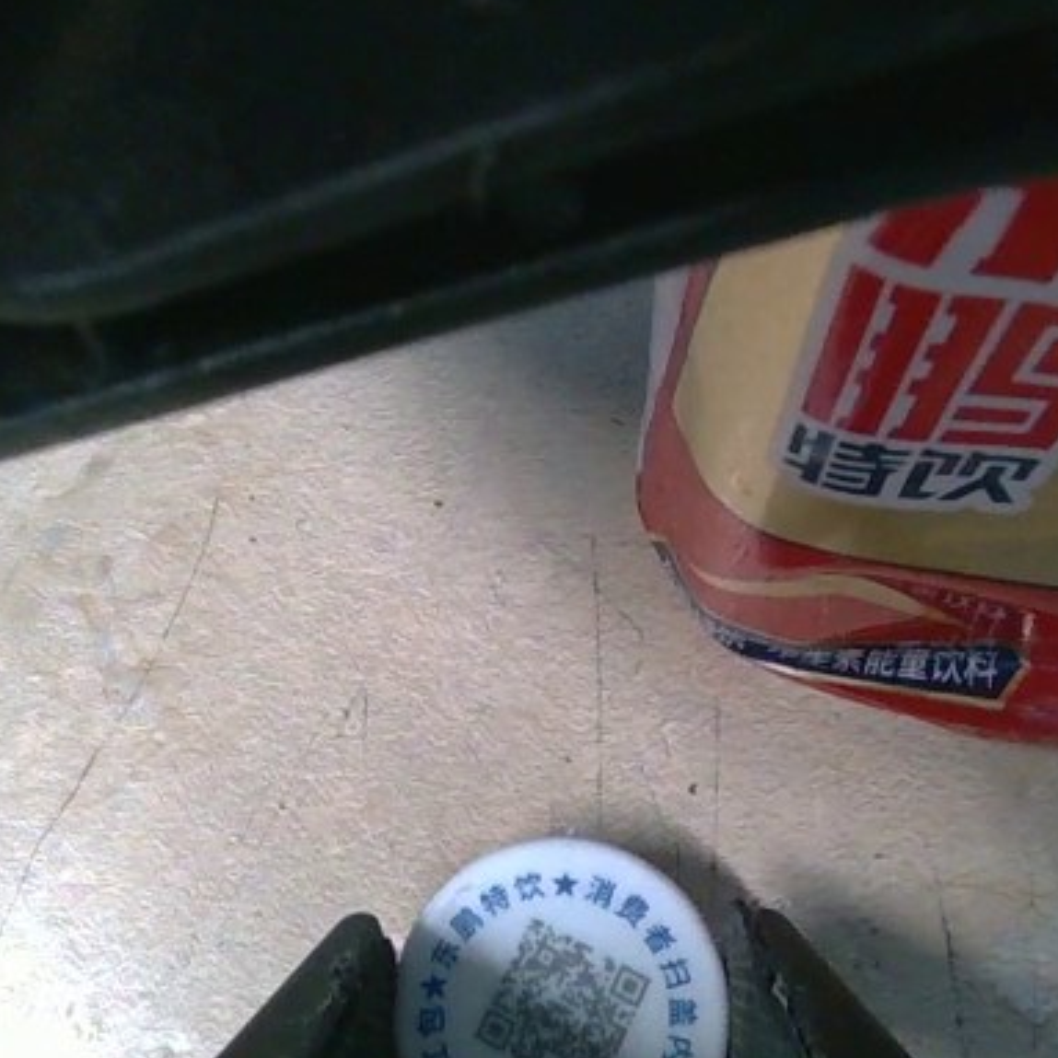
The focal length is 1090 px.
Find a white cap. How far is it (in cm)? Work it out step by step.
Location: (559, 979)
Opposite edges: (399, 1019), (725, 1019)
Size in the image = 725 − 399 = 326 px
Real size ≈ 2.7 cm
Distance = focal length × real size / size in the image = 1090 × 2.7 / 326 = 9.0 cm
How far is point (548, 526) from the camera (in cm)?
12.0
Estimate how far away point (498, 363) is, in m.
0.128
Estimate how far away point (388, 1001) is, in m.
0.089
